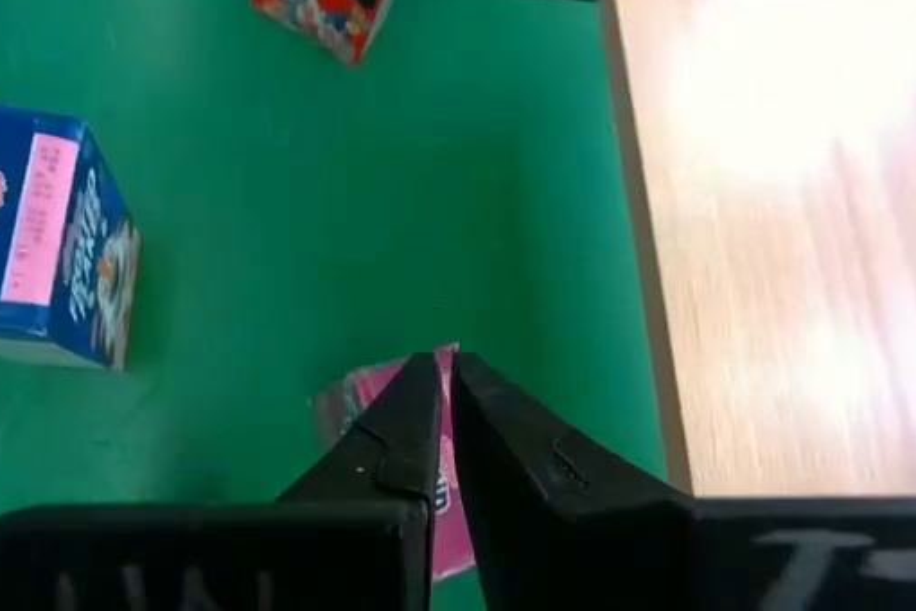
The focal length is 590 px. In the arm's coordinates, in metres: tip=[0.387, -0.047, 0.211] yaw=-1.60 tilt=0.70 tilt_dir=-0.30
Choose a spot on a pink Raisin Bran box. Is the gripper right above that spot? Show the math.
Pink Raisin Bran box: at (351, 396)
Where the gripper would land: (331, 439)
Offset right in the picture ≈ -0.005 m, ignoring height (the point only appears right of the landing spot because of the viewpoint)
Offset up in the picture ≈ 0.010 m
Picture right, in the arm's axes = (cos(yaw), sin(yaw)) = (cos(-1.60), sin(-1.60)) = (-0.029, -1.000)
Picture up, in the arm's axes = (-sin(yaw), cos(yaw)) = (1.000, -0.029)
Move = offset right × picture right + offset up × picture up = -0.005 × (-0.029, -1.000) + 0.010 × (1.000, -0.029) = (0.010, 0.005) m
Goal = tip + move = (0.387, -0.047) + (0.010, 0.005) = (0.397, -0.042) m
Length of the move = √(0.010² + 0.005²) = 0.011 m
Lined up (within 0.02 m)? 0.011 < 0.02, so yes
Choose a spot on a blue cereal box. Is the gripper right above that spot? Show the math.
Blue cereal box: at (22, 245)
Where the gripper would land: (331, 439)
Offset right in the picture ≈ -0.109 m
Offset up in the picture ≈ 0.049 m
Picture right, in the arm's axes = (cos(yaw), sin(yaw)) = (cos(-1.60), sin(-1.60)) = (-0.029, -1.000)
Picture up, in the arm's axes = (-sin(yaw), cos(yaw)) = (1.000, -0.029)
Move = offset right × picture right + offset up × picture up = -0.109 × (-0.029, -1.000) + 0.049 × (1.000, -0.029) = (0.052, 0.108) m
Goal = tip + move = (0.387, -0.047) + (0.052, 0.108) = (0.439, 0.061) m
Length of the move = √(0.052² + 0.108²) = 0.120 m
Lined up (within 0.02 m)? 0.120 ≥ 0.02, so no
